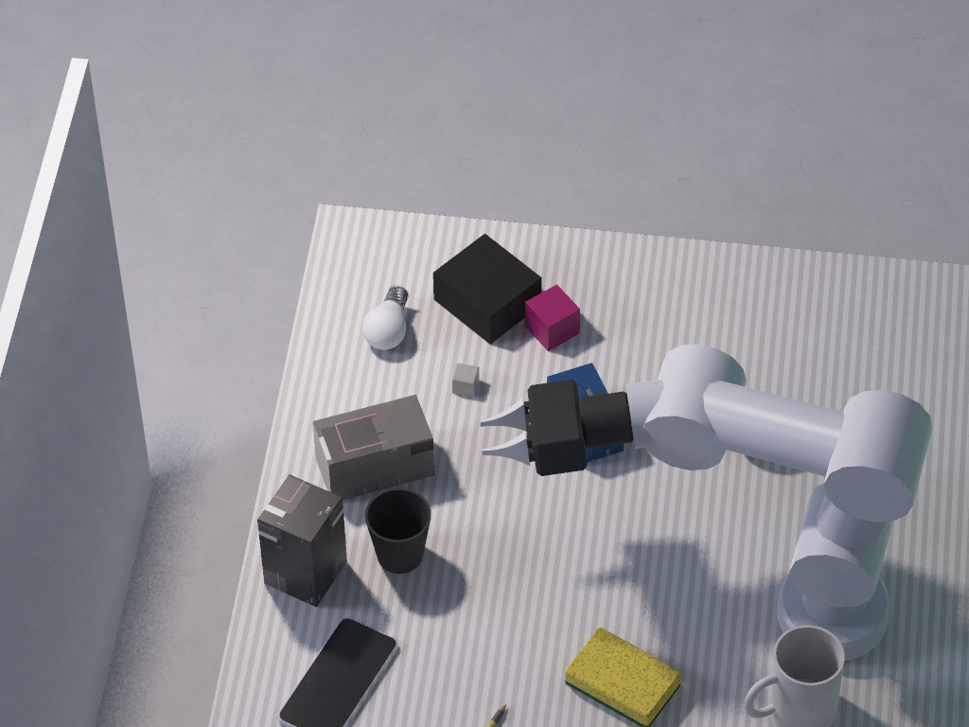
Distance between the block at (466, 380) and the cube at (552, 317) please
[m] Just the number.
0.13

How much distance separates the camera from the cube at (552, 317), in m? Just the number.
3.90

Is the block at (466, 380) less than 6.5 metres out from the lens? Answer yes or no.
yes

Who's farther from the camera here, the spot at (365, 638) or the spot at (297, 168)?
spot at (297, 168)

